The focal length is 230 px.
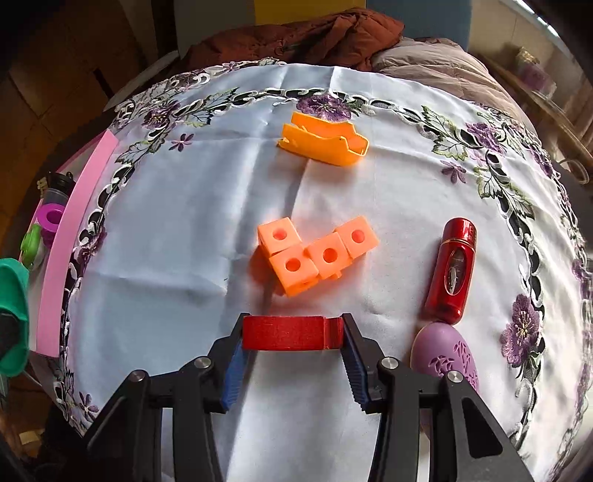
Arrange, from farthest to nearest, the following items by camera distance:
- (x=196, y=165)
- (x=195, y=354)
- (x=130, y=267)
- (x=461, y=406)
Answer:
(x=196, y=165)
(x=130, y=267)
(x=195, y=354)
(x=461, y=406)

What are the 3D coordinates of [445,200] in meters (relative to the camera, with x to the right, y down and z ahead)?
(0.122, -0.048, 0.151)

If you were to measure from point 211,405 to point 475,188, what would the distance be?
24.3 cm

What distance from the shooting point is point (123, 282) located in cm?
13.9

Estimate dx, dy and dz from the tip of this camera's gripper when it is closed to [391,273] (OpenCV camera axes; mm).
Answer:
(59, -28, 4)

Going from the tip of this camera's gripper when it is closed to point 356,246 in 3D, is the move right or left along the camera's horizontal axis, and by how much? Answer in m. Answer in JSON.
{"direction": "right", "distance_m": 0.032}

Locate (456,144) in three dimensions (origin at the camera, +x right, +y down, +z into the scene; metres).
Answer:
(0.171, -0.122, 0.174)

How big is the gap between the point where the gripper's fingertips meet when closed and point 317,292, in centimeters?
2.1

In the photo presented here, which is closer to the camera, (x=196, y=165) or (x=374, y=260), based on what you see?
(x=374, y=260)

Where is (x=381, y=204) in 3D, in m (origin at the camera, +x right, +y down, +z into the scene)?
(0.062, -0.039, 0.152)

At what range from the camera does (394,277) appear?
132 millimetres

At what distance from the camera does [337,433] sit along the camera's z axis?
9.8 centimetres

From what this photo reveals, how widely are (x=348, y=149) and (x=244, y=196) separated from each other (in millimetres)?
84

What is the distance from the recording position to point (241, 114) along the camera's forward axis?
7.97 inches

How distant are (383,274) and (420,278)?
0.086 ft

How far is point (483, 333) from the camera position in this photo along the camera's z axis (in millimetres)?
110

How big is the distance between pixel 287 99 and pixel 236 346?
0.810ft

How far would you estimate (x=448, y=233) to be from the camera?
0.125m

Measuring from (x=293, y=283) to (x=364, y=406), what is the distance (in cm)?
6.8

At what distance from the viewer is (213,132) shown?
0.633 ft

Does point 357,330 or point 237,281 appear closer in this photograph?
point 357,330

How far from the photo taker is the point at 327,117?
0.191 meters

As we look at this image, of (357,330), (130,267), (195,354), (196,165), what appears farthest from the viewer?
(196,165)

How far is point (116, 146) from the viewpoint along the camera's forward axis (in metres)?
0.220

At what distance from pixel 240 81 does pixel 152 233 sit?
0.803 ft

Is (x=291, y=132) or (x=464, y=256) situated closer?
(x=464, y=256)

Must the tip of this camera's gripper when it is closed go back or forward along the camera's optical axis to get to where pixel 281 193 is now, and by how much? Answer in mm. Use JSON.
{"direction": "forward", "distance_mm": 31}
